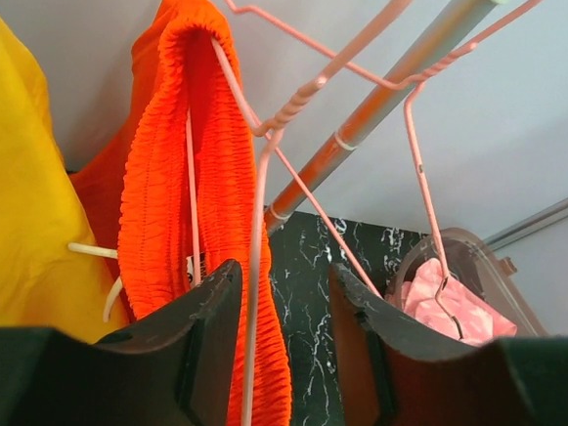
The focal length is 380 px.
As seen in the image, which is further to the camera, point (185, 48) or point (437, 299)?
point (437, 299)

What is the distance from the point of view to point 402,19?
400 mm

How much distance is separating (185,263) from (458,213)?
69.2 cm

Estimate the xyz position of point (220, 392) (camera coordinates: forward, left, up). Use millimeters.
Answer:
(103, 17, -49)

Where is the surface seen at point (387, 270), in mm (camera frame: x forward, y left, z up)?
(775, -213, -117)

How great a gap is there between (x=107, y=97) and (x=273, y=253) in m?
0.355

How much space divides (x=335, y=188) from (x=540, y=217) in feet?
1.601

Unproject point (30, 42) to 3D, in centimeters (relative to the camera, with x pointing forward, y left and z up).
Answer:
(40.0, 26.2, 17.7)

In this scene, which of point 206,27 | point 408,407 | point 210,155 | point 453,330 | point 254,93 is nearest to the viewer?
point 408,407

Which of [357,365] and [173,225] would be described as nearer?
[357,365]

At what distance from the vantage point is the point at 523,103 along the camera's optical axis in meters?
0.521

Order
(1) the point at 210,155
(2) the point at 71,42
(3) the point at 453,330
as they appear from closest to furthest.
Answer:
(1) the point at 210,155, (2) the point at 71,42, (3) the point at 453,330

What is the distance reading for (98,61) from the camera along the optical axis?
423 millimetres

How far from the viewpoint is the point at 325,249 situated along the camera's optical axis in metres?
0.730

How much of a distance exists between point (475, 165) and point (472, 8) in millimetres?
503

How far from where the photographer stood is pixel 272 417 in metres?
0.182

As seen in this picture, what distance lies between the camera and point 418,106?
51.6cm

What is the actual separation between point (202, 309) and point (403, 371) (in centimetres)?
5.0

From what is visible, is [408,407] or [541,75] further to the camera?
[541,75]

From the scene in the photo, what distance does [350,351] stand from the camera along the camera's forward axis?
0.095m

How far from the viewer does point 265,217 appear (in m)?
0.404

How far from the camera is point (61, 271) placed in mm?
267

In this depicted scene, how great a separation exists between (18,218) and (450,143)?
0.565m
